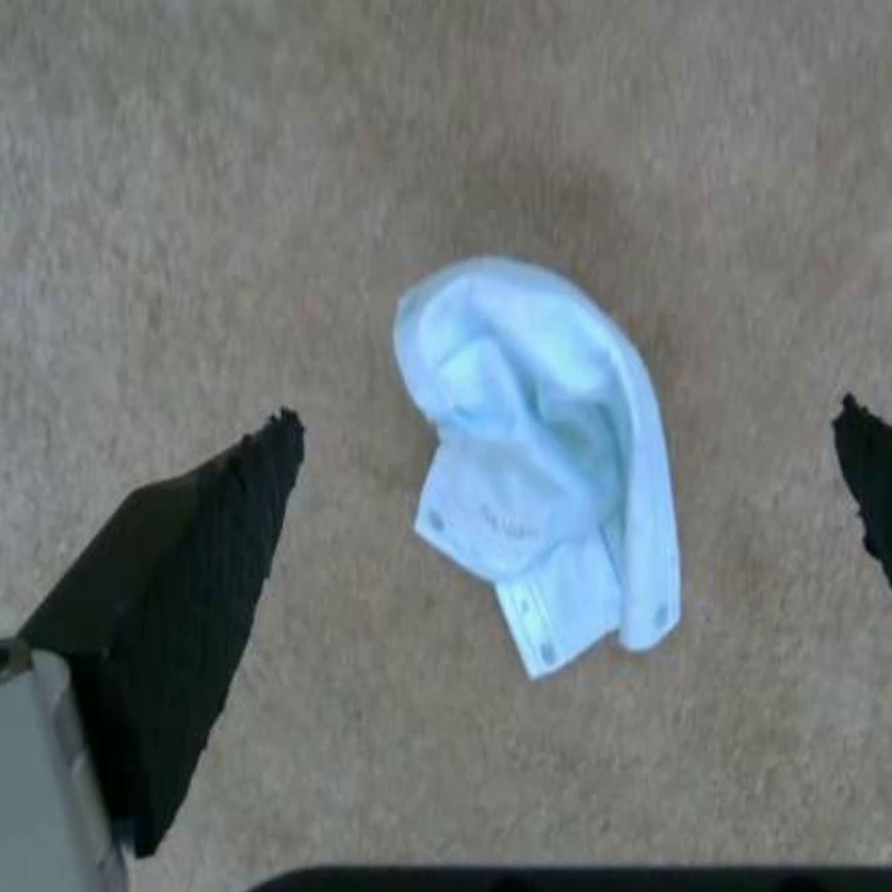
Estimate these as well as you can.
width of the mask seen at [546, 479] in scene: 0.085 m.
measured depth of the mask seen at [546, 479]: 0.222 m.
